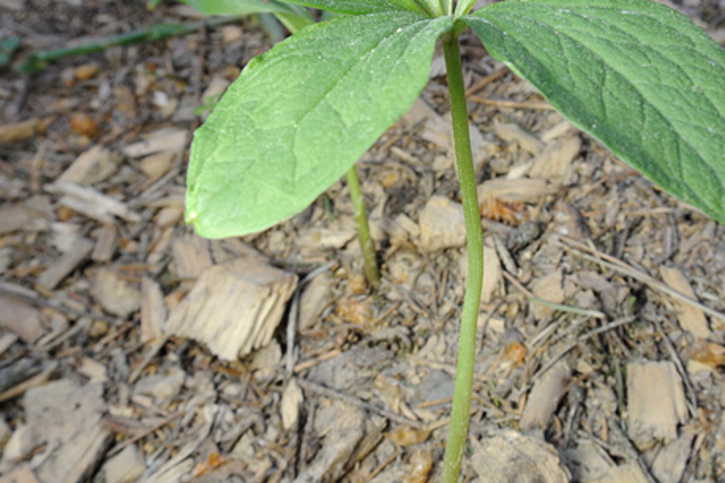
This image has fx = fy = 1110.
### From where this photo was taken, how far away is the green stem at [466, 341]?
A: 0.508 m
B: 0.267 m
B: 0.267 m

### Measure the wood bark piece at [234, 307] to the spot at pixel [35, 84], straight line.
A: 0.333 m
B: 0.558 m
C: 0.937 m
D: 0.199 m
D: 0.199 m

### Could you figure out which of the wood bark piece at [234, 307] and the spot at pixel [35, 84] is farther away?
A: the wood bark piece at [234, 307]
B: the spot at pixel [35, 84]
B: the spot at pixel [35, 84]

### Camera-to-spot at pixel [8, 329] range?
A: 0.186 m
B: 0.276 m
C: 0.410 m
C: 0.410 m

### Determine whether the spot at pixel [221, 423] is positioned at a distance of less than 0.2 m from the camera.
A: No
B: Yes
A: No

